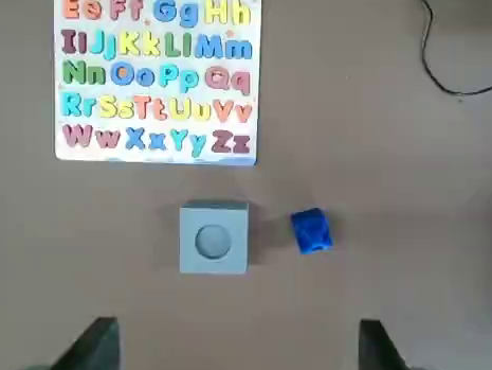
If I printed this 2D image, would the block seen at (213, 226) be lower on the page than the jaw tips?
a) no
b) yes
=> a
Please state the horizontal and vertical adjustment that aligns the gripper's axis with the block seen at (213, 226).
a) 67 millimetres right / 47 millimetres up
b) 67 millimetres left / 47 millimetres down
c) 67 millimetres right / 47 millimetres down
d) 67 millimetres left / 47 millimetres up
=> b
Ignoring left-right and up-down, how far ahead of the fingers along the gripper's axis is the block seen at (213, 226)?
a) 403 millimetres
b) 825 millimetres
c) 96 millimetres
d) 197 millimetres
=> a
